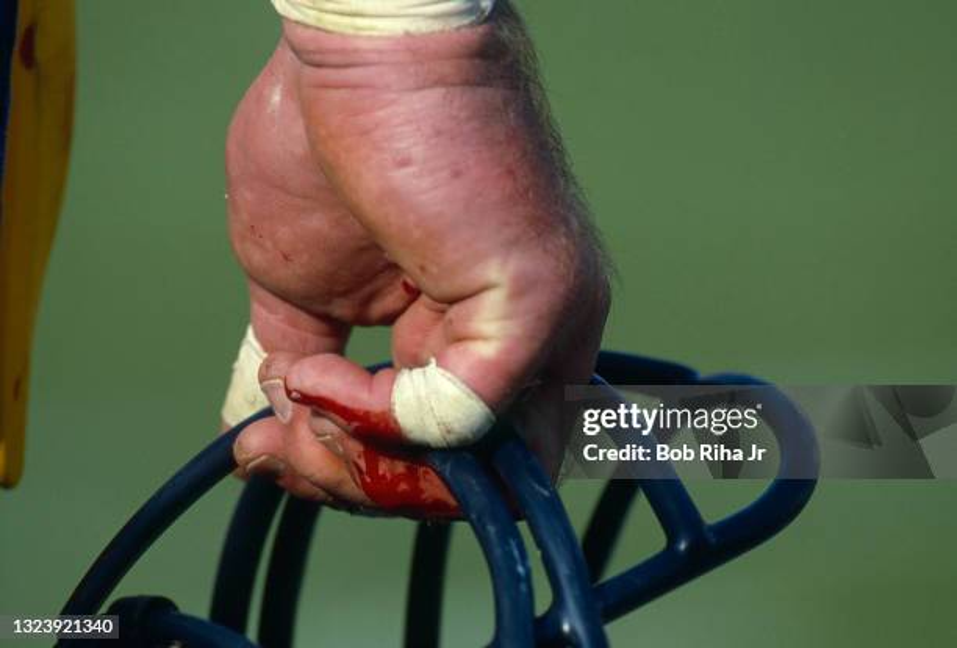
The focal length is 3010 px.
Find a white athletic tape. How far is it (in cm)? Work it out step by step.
Pixel: (438, 407)
Edge pixels: (393, 387), (487, 431)
Apparent size = √((487 − 393)² + (431 − 387)²) = 104 px
Real size ≈ 3.1 cm
Distance = focal length × real size / apparent size = 3010 × 3.1 / 104 = 89.7 cm
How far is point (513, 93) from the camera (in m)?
0.899
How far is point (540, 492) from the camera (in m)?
0.911
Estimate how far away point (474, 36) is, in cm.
88.7
